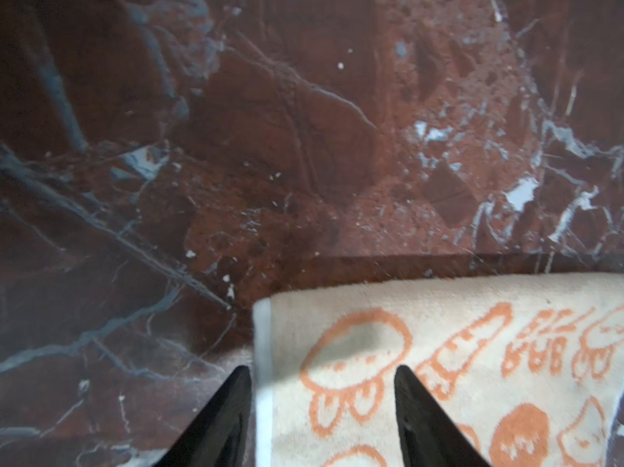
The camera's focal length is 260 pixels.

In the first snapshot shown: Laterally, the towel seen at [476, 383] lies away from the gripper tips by 9 cm right.
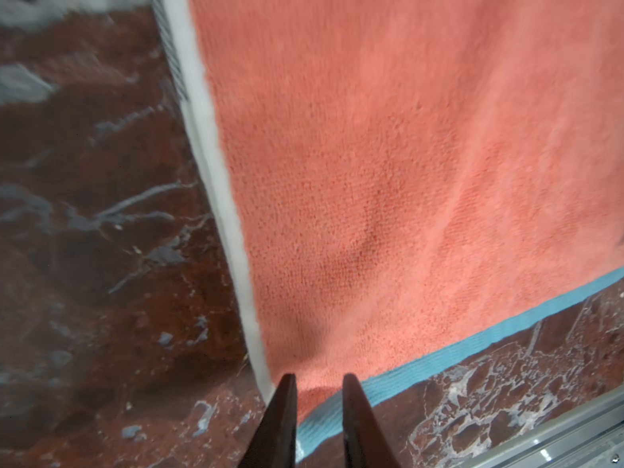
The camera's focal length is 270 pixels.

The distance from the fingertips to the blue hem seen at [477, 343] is 11 cm.
